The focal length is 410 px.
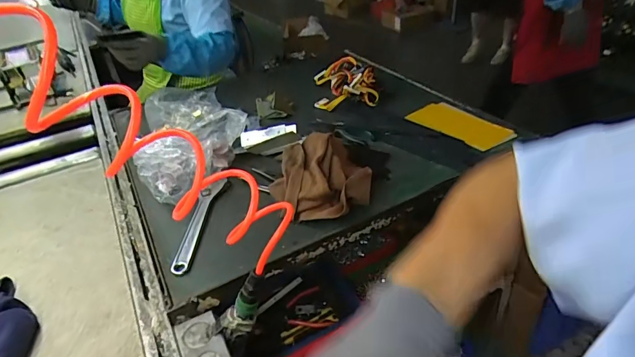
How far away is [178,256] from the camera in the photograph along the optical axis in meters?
0.659

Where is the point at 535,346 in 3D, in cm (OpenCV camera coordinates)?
(66.0, 50.8, 123.7)

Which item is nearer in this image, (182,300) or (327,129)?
(182,300)

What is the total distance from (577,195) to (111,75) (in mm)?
1886

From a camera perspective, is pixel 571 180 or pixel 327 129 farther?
pixel 327 129

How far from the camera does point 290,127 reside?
2.993ft

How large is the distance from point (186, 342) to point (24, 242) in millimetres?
416

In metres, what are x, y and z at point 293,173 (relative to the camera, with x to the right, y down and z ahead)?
(-0.044, -0.009, 0.736)

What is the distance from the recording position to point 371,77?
1081mm

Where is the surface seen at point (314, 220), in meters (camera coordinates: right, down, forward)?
(-0.005, 0.072, 0.699)

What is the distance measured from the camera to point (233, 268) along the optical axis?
0.642m

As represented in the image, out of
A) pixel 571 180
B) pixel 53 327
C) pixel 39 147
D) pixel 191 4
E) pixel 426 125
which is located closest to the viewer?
pixel 571 180

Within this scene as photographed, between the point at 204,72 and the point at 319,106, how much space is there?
0.387 meters

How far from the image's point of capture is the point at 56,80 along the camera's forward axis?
1443mm

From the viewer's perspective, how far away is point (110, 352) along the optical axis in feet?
1.776

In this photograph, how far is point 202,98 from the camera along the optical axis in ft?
3.660

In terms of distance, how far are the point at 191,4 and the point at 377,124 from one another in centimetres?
72.4

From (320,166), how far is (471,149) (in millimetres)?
358

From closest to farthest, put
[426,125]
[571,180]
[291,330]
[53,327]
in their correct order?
[571,180] < [53,327] < [291,330] < [426,125]

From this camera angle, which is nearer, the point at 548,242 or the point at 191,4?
the point at 548,242

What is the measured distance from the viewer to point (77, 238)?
2.421 ft

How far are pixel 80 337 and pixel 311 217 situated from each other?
376 mm

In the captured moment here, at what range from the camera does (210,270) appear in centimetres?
64.5
